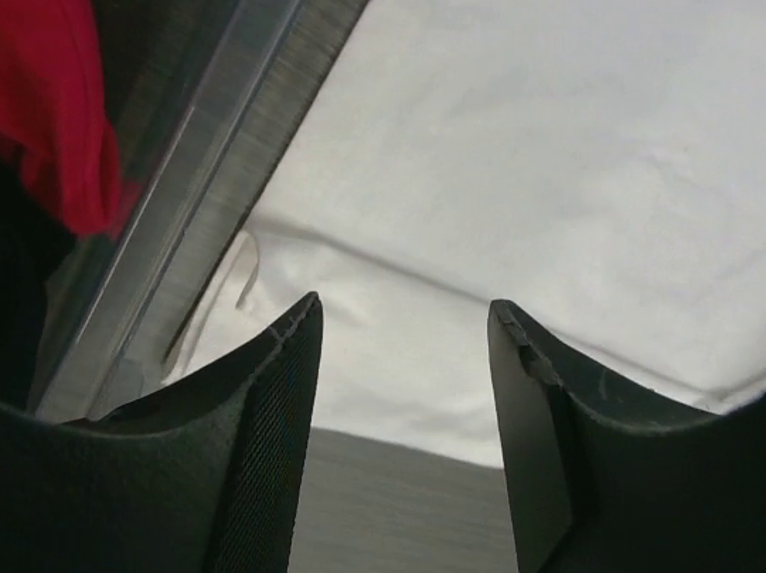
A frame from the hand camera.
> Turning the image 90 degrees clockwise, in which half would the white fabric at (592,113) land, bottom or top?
bottom
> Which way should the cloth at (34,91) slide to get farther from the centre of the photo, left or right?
left
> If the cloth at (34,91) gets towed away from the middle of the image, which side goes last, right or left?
right
